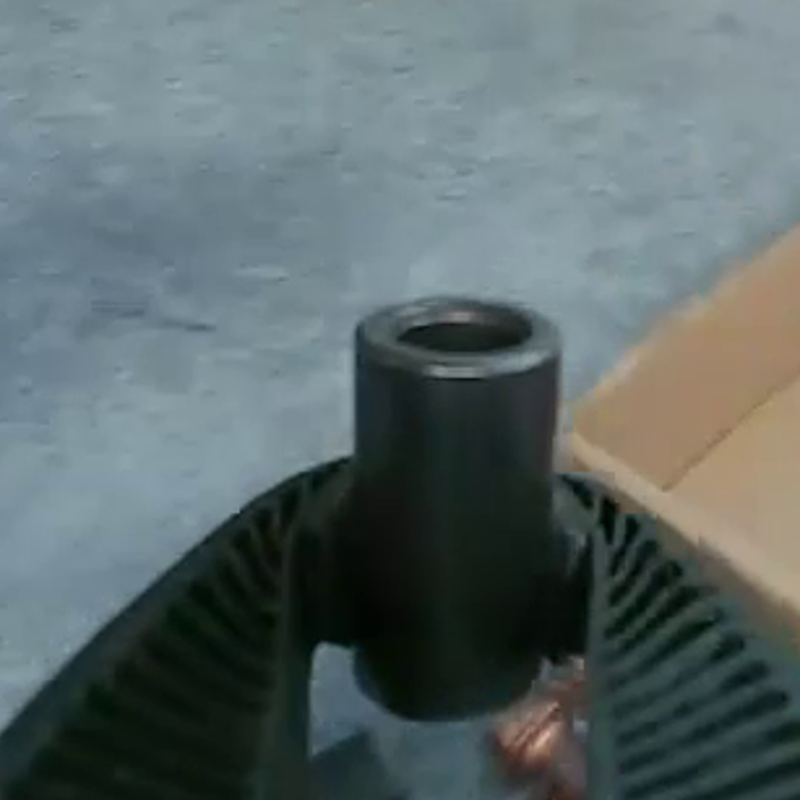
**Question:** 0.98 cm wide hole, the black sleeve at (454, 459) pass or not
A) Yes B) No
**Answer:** B)

